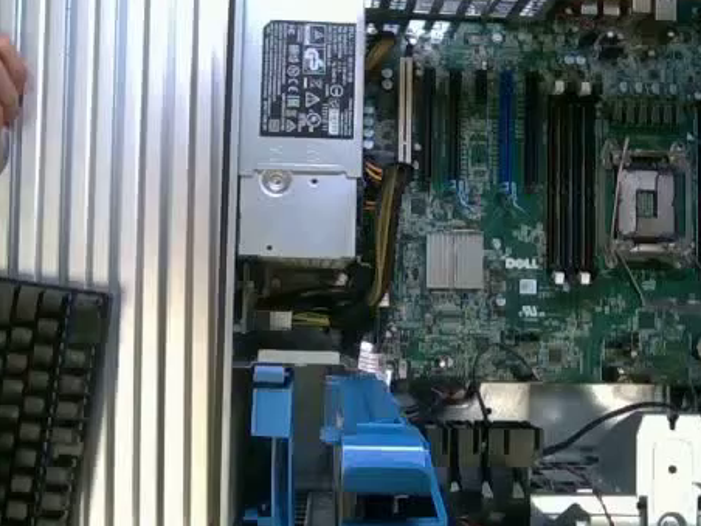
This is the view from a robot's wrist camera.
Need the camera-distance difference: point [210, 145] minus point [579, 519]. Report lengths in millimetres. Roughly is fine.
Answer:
approximately 155 mm
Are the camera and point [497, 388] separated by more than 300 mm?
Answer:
yes
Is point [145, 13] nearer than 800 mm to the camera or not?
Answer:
yes
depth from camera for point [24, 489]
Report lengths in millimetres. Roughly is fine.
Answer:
approximately 426 mm
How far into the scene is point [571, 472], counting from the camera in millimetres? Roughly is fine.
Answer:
approximately 430 mm
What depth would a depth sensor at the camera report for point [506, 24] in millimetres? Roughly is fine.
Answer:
approximately 488 mm
